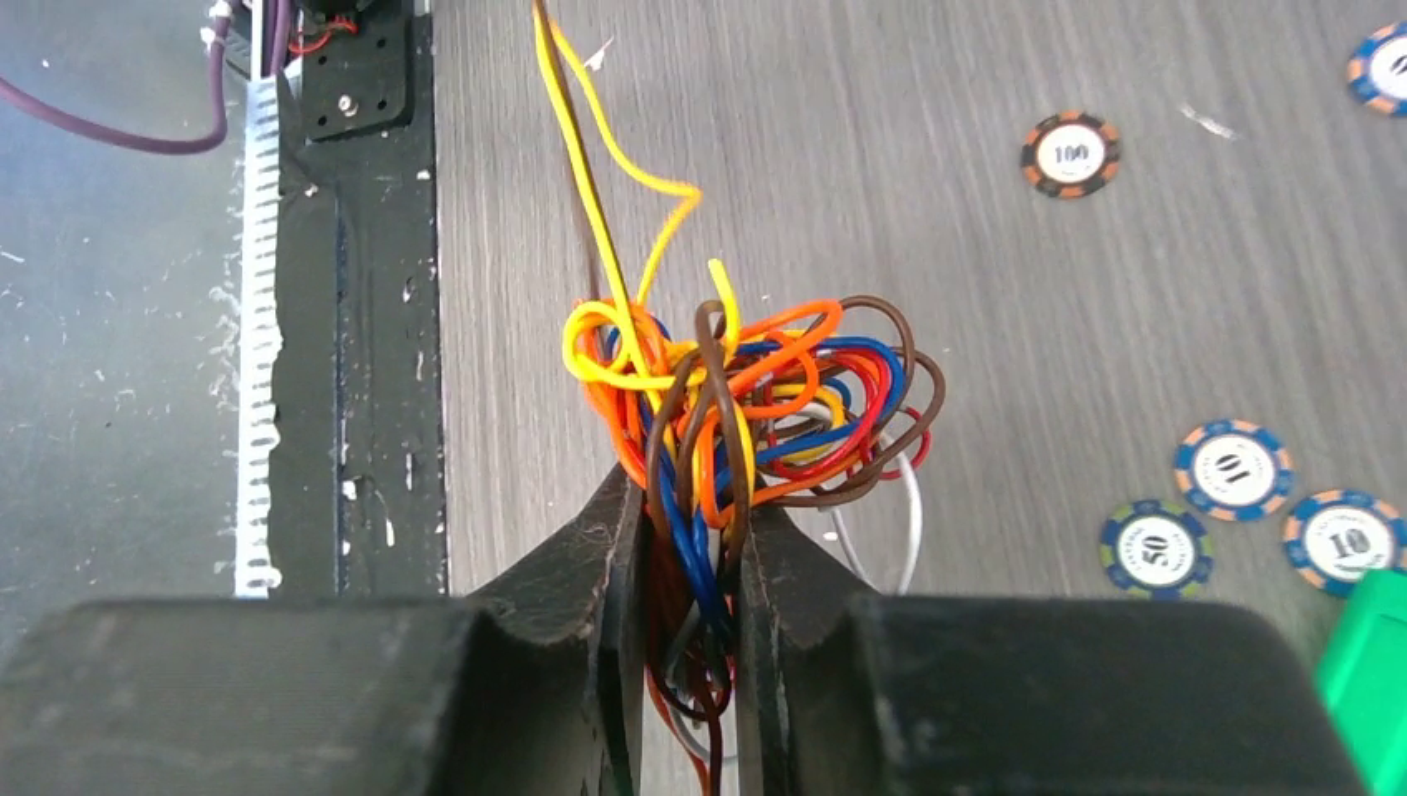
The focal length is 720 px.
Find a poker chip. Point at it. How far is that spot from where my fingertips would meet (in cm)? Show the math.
Where the fingertips would meet: pixel (692, 481), depth ~ 14.9 cm
Poker chip: pixel (1233, 468), depth ~ 28.2 cm
Ahead = object depth - fingertip depth = 28.2 - 14.9 = 13.3 cm
Right of the fingertips ~ 21.2 cm
Down from the fingertips ~ 1.0 cm
Total distance = sqrt(ahead**2 + right**2 + down**2) = sqrt(13.3**2 + 21.2**2 + 1.0**2) = 25.0 cm
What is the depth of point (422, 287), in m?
0.39
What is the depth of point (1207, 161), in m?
0.30
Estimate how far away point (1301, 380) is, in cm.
28.2
